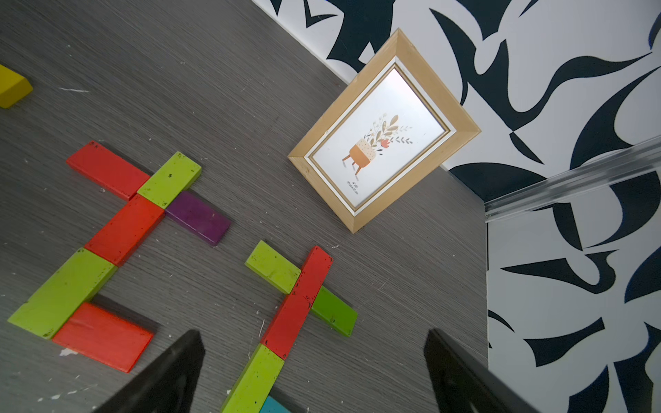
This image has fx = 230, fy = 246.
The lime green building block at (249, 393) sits 21.3 centimetres from the camera.
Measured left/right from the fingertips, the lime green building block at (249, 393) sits 6.5 centimetres left.
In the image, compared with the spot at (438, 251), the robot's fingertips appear lower.
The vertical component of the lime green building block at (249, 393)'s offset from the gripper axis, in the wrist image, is 15.0 centimetres down.
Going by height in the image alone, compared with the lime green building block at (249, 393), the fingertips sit higher.
